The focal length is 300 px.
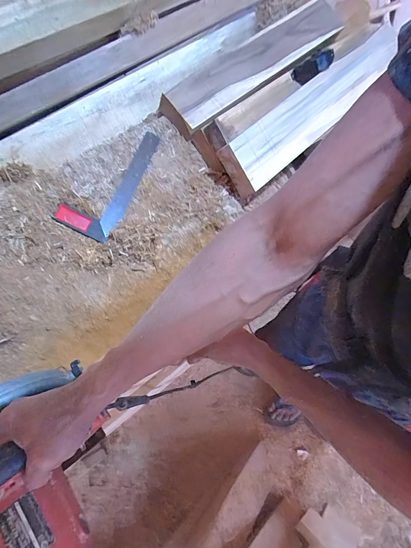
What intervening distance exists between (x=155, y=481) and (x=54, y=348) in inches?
27.50

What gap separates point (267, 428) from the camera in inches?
49.16

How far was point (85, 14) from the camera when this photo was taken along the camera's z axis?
61.6 centimetres

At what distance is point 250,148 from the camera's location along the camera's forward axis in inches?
25.46

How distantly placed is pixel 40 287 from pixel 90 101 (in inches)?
18.05

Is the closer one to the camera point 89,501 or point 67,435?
point 67,435

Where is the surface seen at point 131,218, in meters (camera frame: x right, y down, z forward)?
(-0.167, -0.118, 0.641)

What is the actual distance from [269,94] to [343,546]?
1.328m

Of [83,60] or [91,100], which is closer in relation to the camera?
[83,60]

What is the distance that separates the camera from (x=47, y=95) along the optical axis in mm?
616

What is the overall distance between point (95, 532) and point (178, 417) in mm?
536

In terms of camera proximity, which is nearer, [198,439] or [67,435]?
[67,435]

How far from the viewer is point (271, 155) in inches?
26.62

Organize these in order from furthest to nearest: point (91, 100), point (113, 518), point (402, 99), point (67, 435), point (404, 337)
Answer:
point (113, 518)
point (91, 100)
point (404, 337)
point (67, 435)
point (402, 99)

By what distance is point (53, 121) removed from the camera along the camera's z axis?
661mm

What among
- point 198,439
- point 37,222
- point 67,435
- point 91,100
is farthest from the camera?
point 198,439

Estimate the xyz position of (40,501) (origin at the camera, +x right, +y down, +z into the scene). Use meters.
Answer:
(-0.190, 0.260, 0.303)

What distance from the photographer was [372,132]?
0.796ft

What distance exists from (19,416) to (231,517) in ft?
2.948

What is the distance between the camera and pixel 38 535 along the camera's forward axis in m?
0.285

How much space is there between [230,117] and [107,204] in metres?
0.320

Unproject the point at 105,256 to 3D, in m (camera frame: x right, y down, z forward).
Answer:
(-0.218, -0.035, 0.615)

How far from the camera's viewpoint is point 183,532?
854mm
